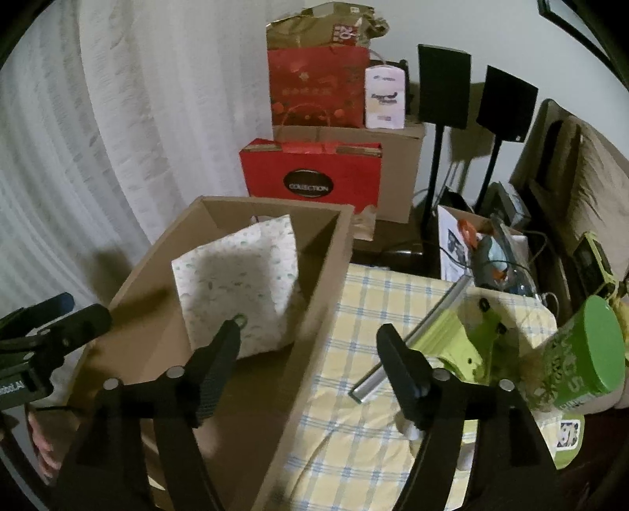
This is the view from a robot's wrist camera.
Please compare the point at <320, 217> and the point at <404, 136> and say which is nearer to the camera. Format: JSON Answer: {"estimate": "point at <320, 217>"}
checking depth order, the point at <231, 396> or the point at <320, 118> nearer the camera? Format: JSON Answer: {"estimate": "point at <231, 396>"}
Please identify which of the point at <366, 435> and the point at <171, 220> is nearest the camera. Format: JSON Answer: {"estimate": "point at <366, 435>"}
Where along the depth axis is the point at <269, 90>, counting from the camera (mm)? Roughly is fine. Format: JSON Answer: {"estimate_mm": 472}
